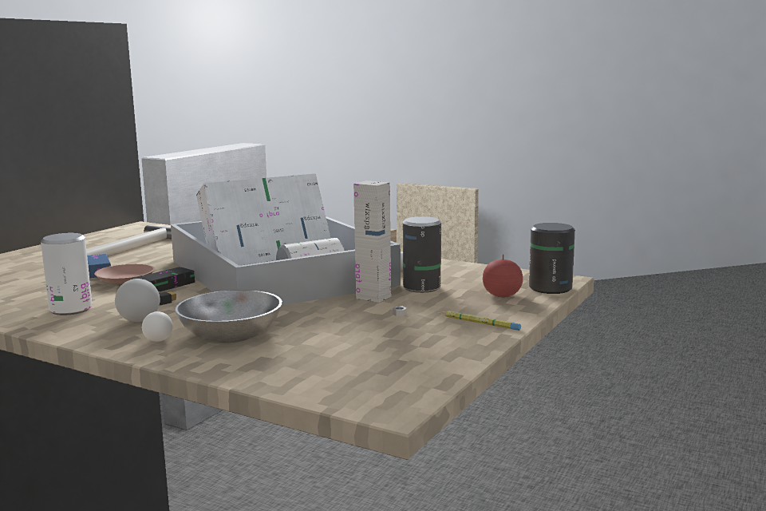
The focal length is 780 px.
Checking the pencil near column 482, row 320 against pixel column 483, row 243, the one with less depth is the pencil near column 482, row 320.
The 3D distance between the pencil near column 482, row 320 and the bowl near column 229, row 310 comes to 0.39 meters.
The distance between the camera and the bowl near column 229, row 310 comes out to 1.20 meters.
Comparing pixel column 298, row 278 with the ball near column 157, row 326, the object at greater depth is pixel column 298, row 278.
